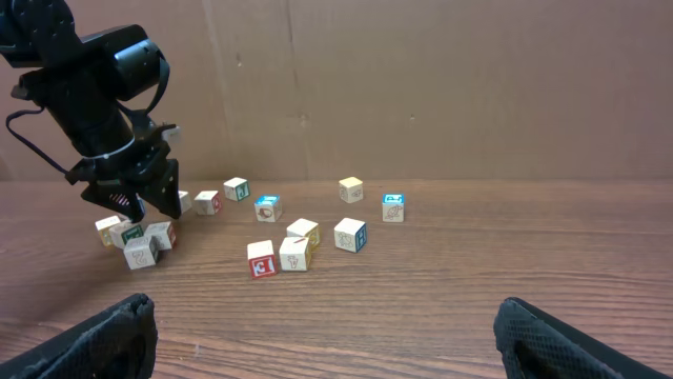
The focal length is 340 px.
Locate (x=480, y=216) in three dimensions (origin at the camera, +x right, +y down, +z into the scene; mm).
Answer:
(209, 40, 486)

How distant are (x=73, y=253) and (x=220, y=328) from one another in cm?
30.2

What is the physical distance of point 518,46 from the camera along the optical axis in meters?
0.49

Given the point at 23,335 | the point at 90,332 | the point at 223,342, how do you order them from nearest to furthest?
the point at 90,332, the point at 223,342, the point at 23,335

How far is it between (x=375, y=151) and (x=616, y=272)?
0.37 meters

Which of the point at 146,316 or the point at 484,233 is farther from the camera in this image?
the point at 484,233

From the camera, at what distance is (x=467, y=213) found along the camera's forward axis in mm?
498

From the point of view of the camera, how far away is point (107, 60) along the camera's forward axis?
0.34m

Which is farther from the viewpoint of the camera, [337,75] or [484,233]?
[337,75]

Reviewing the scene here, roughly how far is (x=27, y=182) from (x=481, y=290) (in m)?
0.95

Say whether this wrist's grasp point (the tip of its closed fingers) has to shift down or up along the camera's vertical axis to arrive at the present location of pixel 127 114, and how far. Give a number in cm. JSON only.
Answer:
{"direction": "up", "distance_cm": 11.8}

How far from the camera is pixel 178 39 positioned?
572 millimetres

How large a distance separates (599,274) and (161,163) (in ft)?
1.68

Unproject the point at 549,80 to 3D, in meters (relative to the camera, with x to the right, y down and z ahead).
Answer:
(0.322, -0.160, 0.504)

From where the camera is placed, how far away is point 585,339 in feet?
0.23

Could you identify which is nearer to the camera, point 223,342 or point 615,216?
point 223,342

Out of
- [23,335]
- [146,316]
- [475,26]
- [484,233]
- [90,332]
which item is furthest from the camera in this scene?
[475,26]

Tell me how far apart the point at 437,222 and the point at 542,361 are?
0.42 meters

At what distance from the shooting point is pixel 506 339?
0.09 metres

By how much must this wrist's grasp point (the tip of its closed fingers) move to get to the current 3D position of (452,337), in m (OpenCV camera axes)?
(0.108, 0.100, 0.211)

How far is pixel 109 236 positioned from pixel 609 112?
0.76m

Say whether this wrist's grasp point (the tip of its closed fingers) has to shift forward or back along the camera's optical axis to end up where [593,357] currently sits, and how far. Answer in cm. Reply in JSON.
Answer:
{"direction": "back", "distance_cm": 3.2}

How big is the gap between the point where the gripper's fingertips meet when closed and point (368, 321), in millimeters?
256

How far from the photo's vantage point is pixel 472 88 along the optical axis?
0.53 m

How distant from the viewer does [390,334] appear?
315 mm

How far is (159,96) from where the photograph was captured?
0.40m

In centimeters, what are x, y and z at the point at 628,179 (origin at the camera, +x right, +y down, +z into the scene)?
(47.9, -1.4, 54.9)
